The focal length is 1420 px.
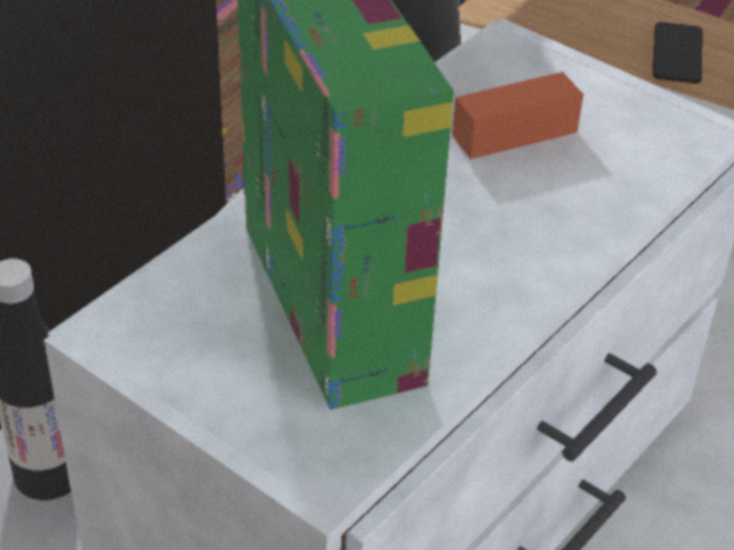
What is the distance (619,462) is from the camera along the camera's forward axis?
3.865 feet

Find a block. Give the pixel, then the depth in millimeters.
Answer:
[517, 114], 1052 millimeters

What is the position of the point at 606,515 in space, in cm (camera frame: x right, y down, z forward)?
(18.3, 18.4, 108.9)

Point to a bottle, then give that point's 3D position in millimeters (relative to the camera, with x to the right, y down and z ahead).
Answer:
(26, 387), at (-263, 87, 1090)

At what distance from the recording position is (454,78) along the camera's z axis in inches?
44.88

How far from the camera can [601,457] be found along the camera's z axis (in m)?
1.130

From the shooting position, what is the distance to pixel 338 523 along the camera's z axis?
2.650 feet

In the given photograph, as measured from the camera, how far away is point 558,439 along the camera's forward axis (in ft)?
3.151

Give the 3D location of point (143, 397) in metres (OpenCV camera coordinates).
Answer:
(-0.138, 0.075, 0.875)

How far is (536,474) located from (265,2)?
0.405m

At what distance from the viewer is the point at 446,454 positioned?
86.8cm

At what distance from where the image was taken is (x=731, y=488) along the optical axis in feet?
3.989

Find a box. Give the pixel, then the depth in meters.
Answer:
[341, 160], 0.743 meters

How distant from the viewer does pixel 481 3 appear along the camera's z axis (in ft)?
7.403
